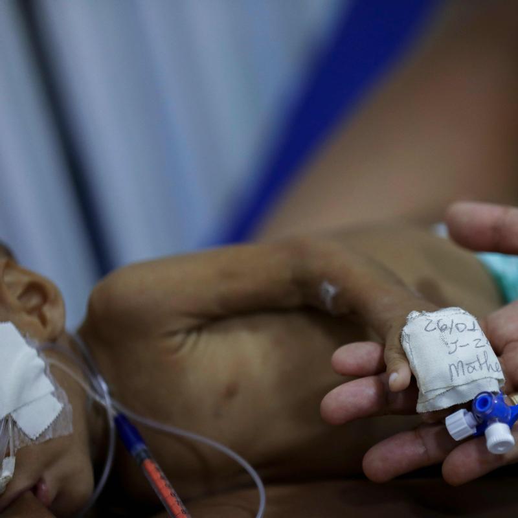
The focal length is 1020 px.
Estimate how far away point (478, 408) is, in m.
0.457
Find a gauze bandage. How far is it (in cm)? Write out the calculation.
Location: (449, 358)
Edge pixels: (418, 311), (473, 397)
Apparent size = √((473 − 418)² + (397 − 311)²) = 102 px
Actual size ≈ 4.7 cm
Distance = focal length × actual size ÷ apparent size = 1020 × 4.7 ÷ 102 = 47.0 cm
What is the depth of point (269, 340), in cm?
59.9
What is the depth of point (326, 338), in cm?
59.3
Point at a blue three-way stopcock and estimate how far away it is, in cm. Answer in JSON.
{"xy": [489, 420], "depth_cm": 46.2}
